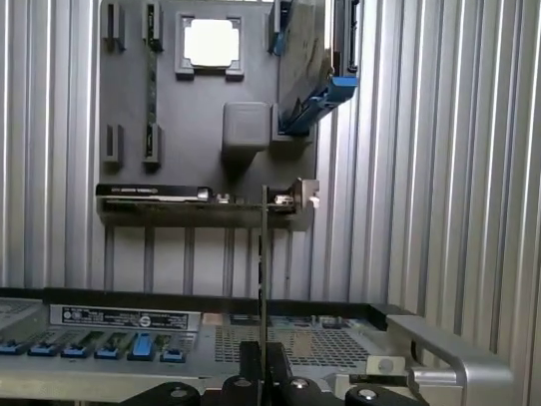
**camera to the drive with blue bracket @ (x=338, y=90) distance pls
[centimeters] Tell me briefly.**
Approximately 22.6 cm.

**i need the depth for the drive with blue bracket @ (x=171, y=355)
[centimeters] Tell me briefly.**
25.1 cm, roughly.

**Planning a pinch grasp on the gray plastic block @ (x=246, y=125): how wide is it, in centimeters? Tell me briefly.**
Looks like 2.9 cm.

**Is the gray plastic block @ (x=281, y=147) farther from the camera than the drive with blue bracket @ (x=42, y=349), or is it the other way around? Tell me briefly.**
That's the gray plastic block.

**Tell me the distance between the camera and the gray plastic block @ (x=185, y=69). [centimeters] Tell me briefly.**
It's 36.3 cm away.

